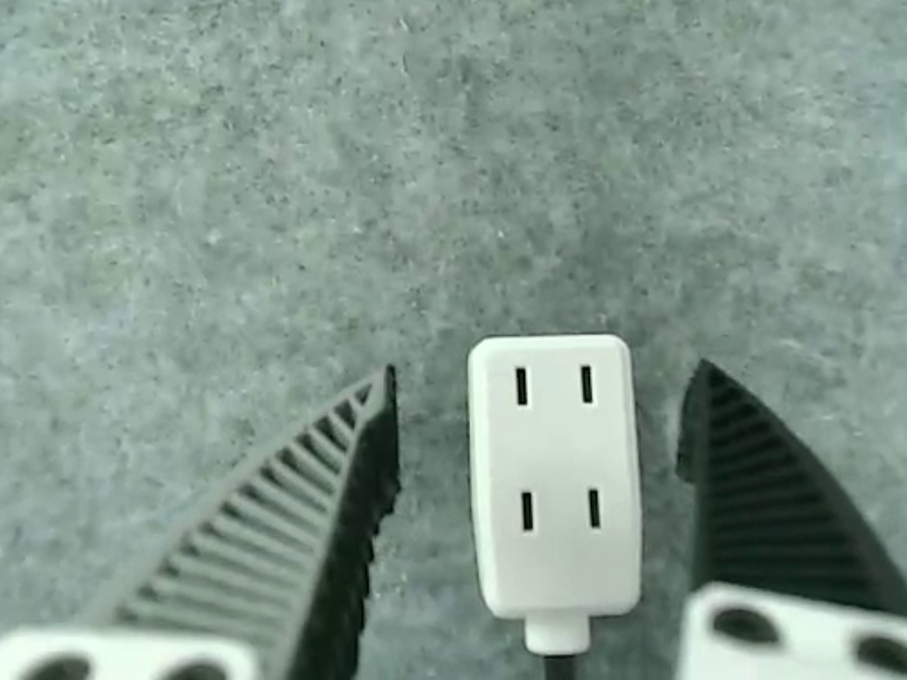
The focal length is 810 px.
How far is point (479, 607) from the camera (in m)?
0.157
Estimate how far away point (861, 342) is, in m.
0.177
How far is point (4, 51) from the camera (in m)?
0.178
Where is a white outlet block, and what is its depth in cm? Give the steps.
Position in the image: (553, 474)
Opposite edges: (472, 498), (639, 493)
Size in the image = √((639 - 472)² + (498 - 493)²) = 167 px
Physical size ≈ 3.0 cm
Depth = focal length × physical size / size in the image = 810 × 3.0 / 167 = 14.6 cm
